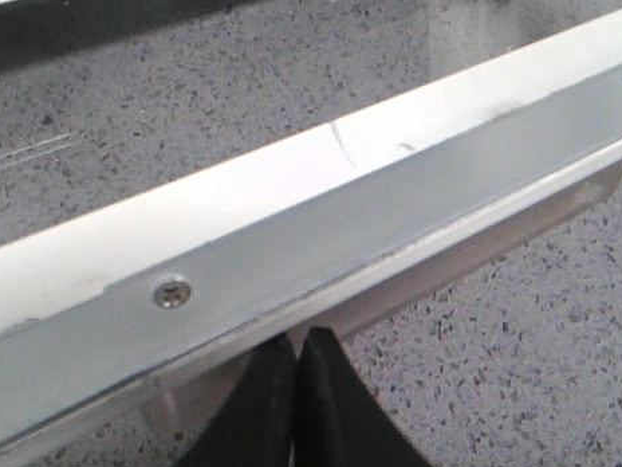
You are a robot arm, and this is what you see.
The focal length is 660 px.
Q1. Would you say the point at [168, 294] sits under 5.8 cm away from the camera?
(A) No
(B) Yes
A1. A

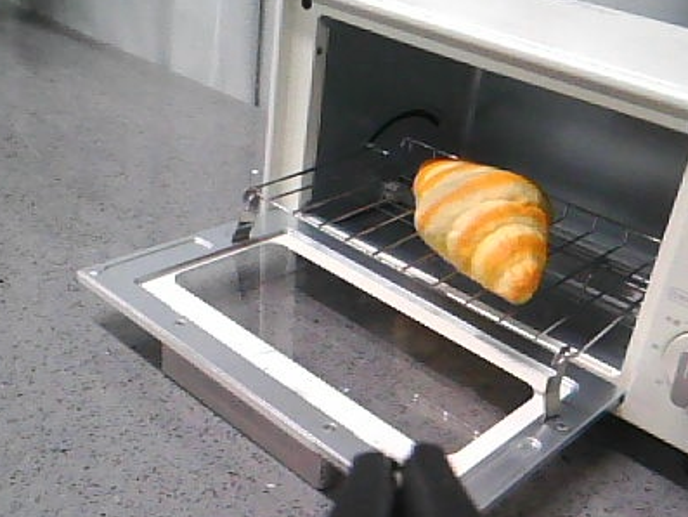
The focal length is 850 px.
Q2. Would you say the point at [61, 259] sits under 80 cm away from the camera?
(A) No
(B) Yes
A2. B

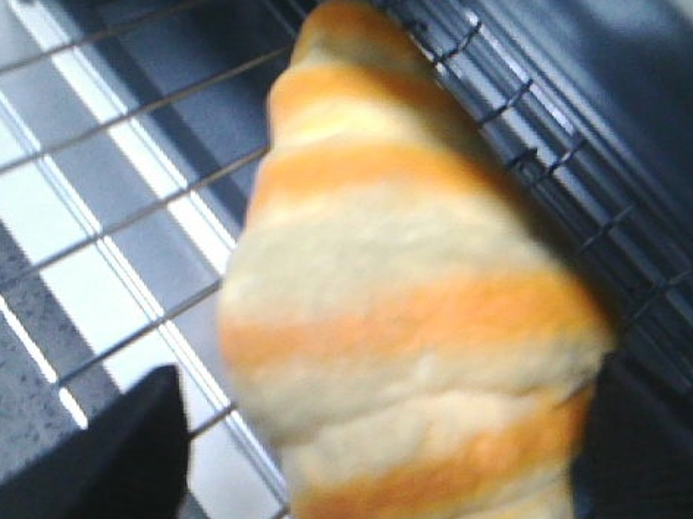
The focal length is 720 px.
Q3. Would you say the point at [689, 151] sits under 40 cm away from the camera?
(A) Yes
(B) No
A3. A

